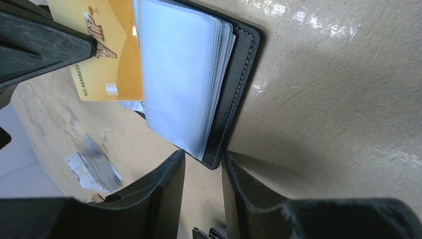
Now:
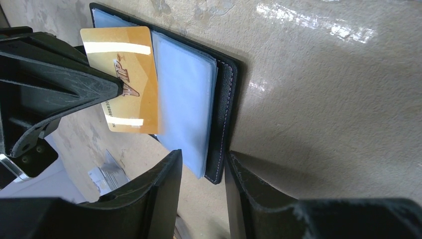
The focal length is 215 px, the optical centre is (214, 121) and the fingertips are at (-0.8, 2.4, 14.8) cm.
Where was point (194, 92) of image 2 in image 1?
[191, 58]
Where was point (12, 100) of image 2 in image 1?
out of view
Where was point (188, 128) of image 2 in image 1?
[183, 104]
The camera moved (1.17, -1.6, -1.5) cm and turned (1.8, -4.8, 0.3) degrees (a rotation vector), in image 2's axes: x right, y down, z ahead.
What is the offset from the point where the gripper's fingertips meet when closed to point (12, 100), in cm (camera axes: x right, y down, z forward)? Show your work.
Same point in image 1: out of view, so can't triangulate
Depth ≈ 16.4 cm
Right of the camera ≈ -15.7 cm
Down from the camera ≈ -1.6 cm
From the fingertips = (right, down, depth) - fingertips = (-15.7, -1.6, 16.4) - (-0.8, 2.4, 14.8) = (-14.9, -4.0, 1.6) cm
Between the fingers? no
